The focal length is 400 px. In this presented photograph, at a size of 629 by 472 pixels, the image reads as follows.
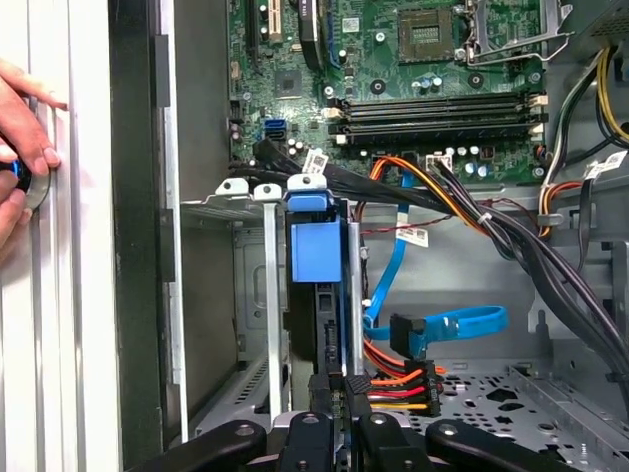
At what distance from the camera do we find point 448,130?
287 mm

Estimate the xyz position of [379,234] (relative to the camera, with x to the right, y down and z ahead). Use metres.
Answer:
(0.054, -0.001, 0.329)

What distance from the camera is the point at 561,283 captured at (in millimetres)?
209

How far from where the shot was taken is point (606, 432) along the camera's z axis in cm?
20.4

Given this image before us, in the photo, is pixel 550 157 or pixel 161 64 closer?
pixel 161 64

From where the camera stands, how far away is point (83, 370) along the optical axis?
355 mm

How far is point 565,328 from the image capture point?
259mm

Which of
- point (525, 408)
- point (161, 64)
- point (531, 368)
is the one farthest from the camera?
point (531, 368)

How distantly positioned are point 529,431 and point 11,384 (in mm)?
428

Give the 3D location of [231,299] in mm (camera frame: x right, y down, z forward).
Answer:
(-68, 52, 324)

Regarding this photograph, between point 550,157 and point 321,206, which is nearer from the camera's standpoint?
point 321,206

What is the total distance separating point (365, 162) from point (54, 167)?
0.282m

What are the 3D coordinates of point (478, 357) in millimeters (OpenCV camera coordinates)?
(135, 100, 325)

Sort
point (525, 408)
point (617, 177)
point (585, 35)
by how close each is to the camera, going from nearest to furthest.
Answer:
point (617, 177) → point (525, 408) → point (585, 35)

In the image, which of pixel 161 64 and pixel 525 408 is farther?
pixel 525 408

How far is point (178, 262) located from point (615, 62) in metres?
0.351

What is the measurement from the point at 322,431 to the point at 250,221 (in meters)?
0.244

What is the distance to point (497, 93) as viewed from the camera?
0.301 m

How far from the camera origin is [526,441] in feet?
0.689

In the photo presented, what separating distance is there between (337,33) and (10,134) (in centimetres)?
28.2

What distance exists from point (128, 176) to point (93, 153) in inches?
9.07

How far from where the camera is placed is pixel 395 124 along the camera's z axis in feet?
1.001

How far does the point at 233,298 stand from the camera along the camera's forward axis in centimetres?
32.8
